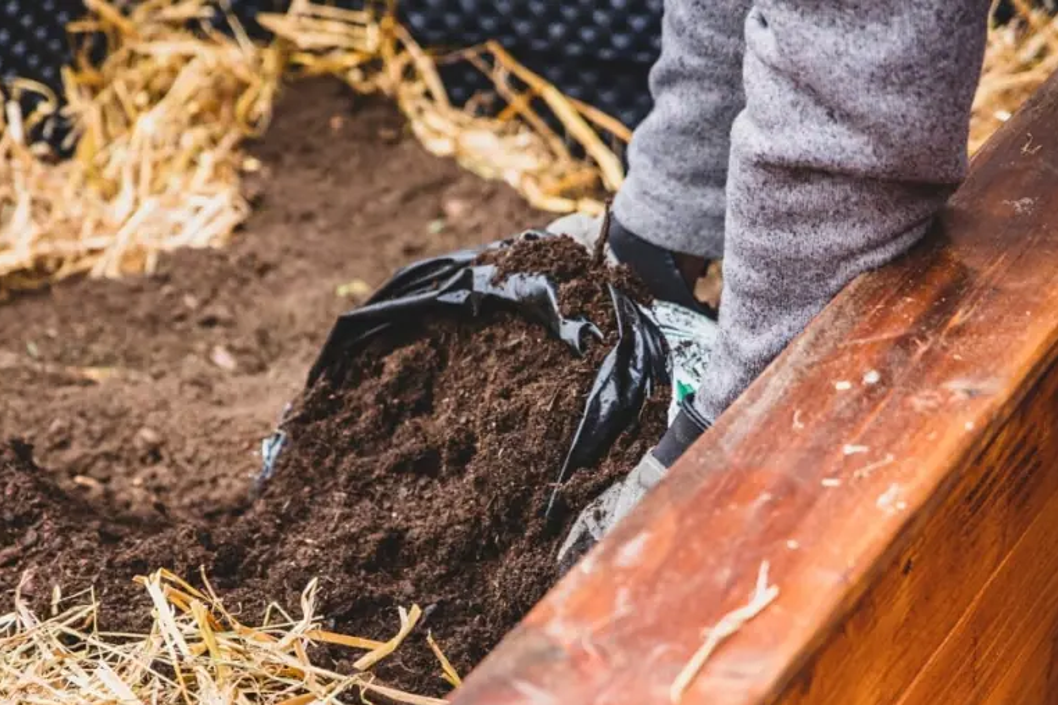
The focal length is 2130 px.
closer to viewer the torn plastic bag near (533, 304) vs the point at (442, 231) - The torn plastic bag near (533, 304)
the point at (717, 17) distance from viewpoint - 4.3 feet
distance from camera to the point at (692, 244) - 4.6 feet
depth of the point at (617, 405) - 4.2 feet
